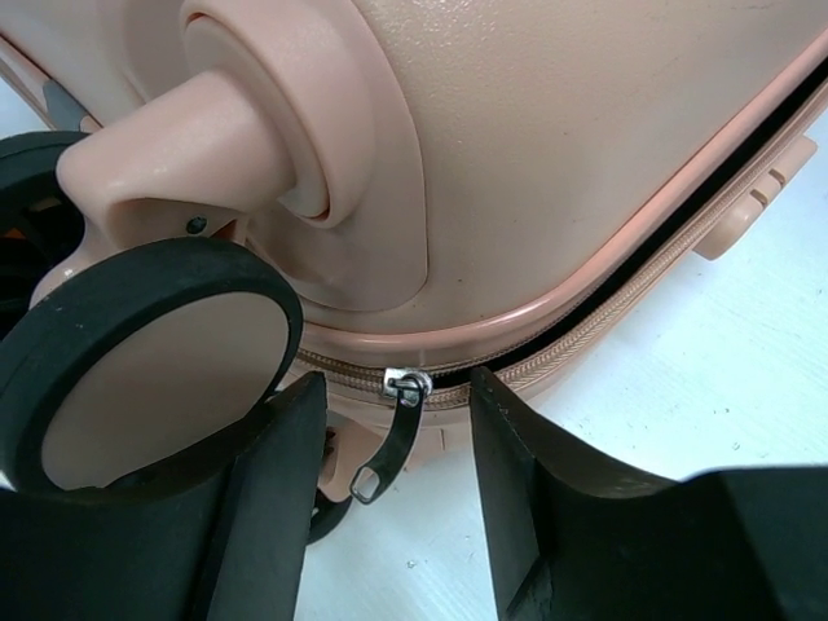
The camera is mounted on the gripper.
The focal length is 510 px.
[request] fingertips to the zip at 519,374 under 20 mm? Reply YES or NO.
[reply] NO
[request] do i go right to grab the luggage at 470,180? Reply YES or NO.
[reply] YES
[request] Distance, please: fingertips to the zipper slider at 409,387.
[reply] 5 mm
